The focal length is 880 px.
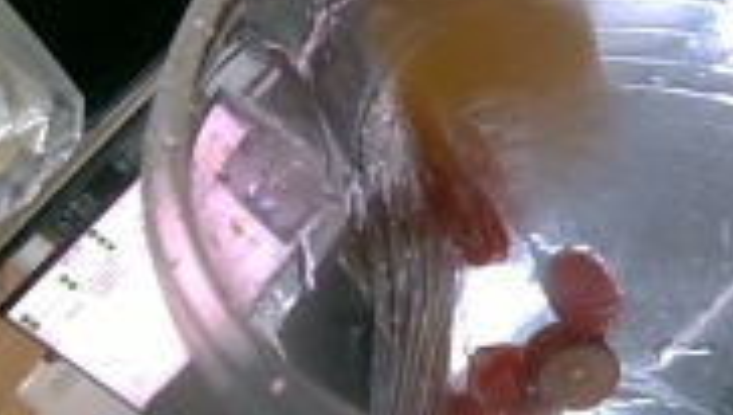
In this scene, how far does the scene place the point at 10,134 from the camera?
0.290 metres

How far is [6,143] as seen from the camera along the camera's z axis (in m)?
0.291

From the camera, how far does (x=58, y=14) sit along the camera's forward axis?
0.948 meters

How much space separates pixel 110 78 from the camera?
3.051 ft

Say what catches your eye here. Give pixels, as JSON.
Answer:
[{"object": "cup", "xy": [674, 239]}]
